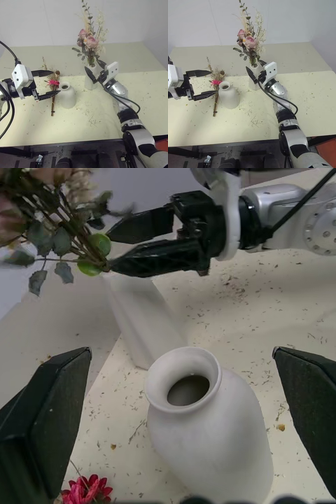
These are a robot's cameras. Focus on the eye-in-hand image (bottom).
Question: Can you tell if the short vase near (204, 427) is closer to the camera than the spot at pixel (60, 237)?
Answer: yes

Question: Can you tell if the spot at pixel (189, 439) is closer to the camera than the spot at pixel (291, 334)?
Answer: yes

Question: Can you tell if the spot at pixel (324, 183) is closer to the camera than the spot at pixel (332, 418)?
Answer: no

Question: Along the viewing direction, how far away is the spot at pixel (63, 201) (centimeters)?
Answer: ~25 cm

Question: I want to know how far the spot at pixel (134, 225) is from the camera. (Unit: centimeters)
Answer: ~28 cm

